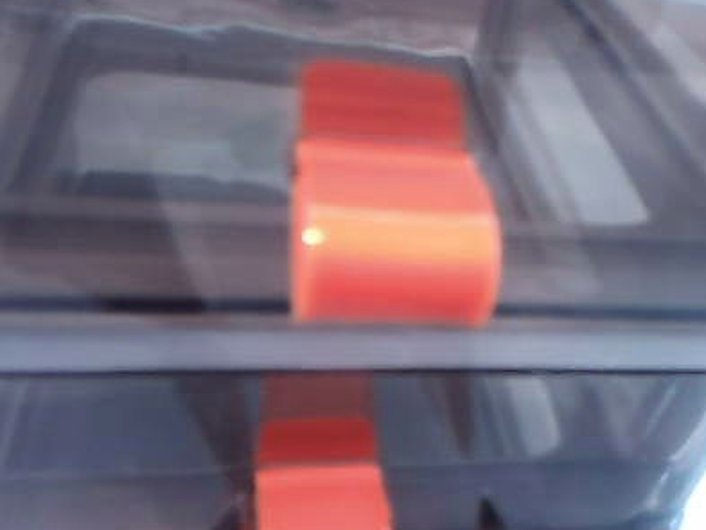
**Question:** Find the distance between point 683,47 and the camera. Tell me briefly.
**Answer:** About 0.08 meters.

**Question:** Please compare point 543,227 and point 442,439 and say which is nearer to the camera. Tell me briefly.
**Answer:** Should be point 543,227.

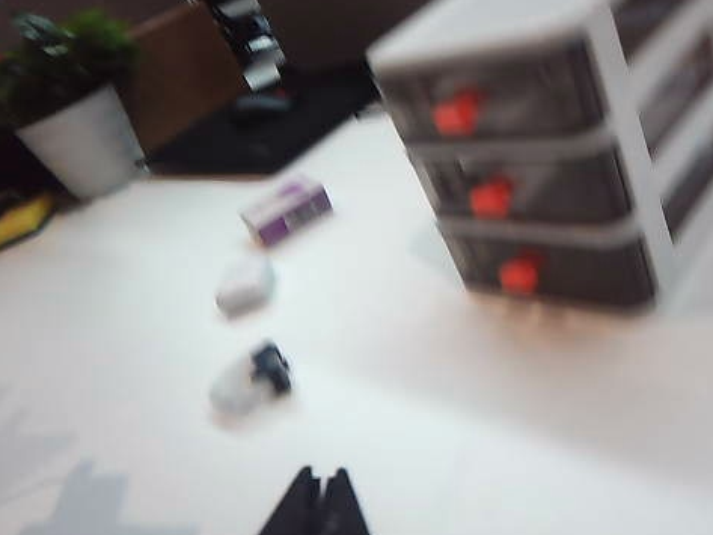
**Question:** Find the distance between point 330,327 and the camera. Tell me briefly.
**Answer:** About 0.48 meters.

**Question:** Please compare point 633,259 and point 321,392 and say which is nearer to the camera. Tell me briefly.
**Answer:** Should be point 633,259.

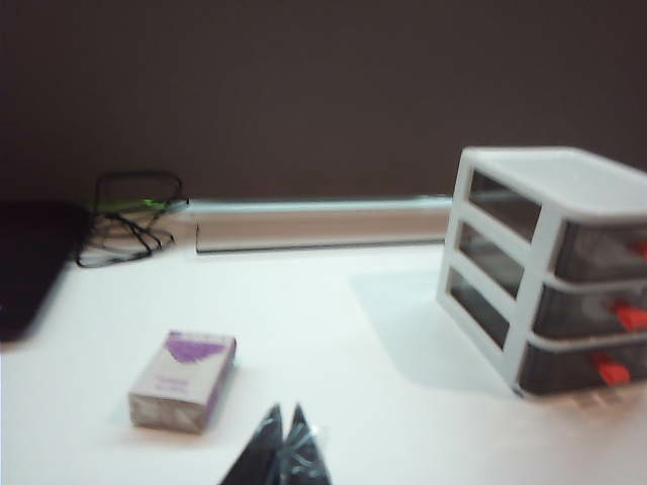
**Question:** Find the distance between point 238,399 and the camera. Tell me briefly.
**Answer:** About 0.34 meters.

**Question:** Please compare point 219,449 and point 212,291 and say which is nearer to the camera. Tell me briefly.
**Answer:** Should be point 219,449.

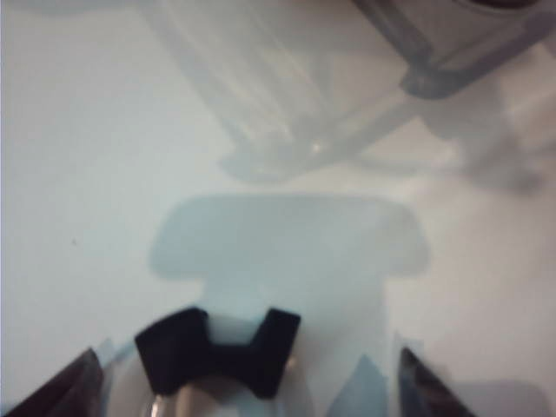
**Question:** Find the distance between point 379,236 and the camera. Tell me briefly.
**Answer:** About 0.12 meters.

